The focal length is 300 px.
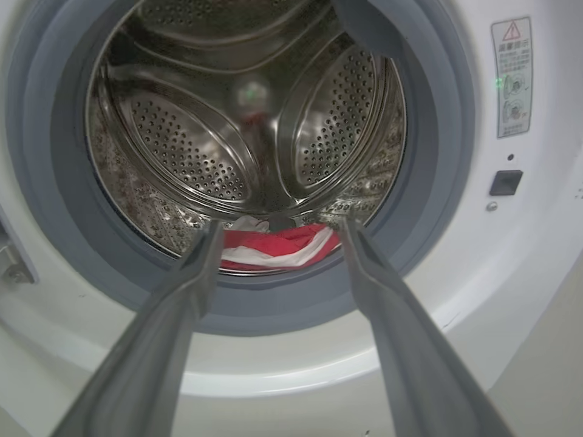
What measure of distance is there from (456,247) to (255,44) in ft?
1.471

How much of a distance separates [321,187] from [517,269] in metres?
0.431

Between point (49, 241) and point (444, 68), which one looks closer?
point (444, 68)

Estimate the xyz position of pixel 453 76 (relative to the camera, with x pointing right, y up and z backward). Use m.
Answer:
(0.108, 0.094, -0.195)

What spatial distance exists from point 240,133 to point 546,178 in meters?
0.482

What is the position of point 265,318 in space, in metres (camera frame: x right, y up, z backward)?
(-0.027, -0.104, -0.314)

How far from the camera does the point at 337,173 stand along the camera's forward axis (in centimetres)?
65.1

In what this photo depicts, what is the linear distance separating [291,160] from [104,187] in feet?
1.271

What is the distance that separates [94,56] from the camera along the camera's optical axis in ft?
0.740

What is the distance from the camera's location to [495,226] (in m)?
0.273

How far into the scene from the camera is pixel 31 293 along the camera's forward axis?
10.51 inches

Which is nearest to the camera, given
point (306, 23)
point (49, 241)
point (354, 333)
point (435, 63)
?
point (435, 63)

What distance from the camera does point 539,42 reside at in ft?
0.621

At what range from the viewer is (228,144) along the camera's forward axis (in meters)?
0.597

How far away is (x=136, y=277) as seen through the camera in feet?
0.930

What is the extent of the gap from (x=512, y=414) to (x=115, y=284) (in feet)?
2.258

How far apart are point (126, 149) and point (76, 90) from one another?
0.363 meters

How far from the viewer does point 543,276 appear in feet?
0.947

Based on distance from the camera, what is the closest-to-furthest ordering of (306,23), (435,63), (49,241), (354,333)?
(435,63) → (49,241) → (354,333) → (306,23)

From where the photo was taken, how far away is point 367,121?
607 millimetres

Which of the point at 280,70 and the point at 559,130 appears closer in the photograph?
the point at 559,130

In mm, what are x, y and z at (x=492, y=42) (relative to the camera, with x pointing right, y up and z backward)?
(131, 114, -188)

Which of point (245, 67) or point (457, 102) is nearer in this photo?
point (457, 102)
